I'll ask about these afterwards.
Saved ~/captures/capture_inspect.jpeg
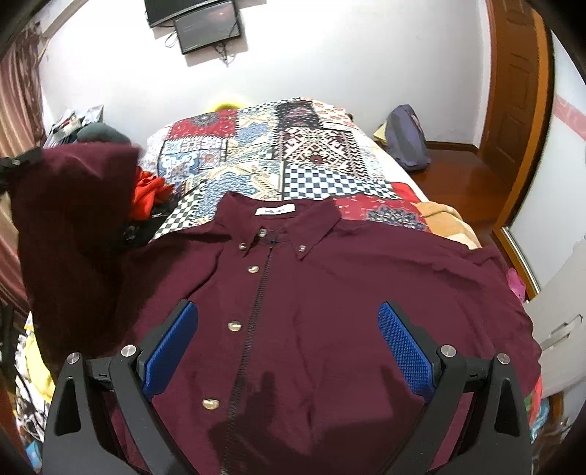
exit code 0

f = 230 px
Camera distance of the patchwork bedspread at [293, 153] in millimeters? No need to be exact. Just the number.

552

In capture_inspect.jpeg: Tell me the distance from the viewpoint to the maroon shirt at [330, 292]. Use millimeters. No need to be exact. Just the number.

257

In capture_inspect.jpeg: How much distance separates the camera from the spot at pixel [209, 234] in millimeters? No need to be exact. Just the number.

331

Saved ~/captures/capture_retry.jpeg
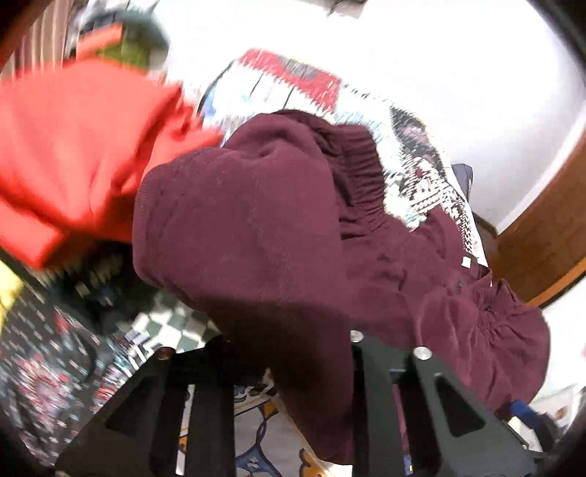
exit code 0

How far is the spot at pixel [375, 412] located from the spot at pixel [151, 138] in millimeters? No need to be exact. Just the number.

186

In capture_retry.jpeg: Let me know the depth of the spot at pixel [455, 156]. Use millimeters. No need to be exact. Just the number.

1134

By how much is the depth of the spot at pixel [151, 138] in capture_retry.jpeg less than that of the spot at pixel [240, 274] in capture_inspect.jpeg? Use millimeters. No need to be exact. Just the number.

162

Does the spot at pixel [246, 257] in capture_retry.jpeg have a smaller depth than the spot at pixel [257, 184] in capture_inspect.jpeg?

Yes.

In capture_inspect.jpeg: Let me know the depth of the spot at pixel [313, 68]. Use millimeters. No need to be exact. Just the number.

1111

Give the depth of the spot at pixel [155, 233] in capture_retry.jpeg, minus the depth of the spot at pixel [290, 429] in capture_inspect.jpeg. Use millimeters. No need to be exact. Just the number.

-53

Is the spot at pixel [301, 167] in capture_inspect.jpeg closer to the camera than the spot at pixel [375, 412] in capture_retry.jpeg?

No.

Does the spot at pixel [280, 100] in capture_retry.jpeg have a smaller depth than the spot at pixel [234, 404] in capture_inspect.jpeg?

No.

